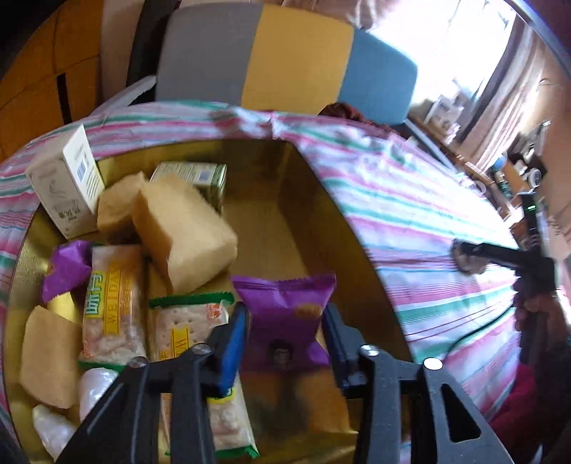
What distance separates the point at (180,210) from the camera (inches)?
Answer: It's 5.2 inches away.
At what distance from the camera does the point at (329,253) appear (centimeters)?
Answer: It's roughly 19.1 centimeters from the lens.
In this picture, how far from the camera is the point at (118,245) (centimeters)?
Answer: I'd say 14.0 centimeters.
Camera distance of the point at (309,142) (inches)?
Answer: Somewhere near 13.3 inches.
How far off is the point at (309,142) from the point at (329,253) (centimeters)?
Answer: Looks like 23.5 centimeters.
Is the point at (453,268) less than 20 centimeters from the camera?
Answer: No
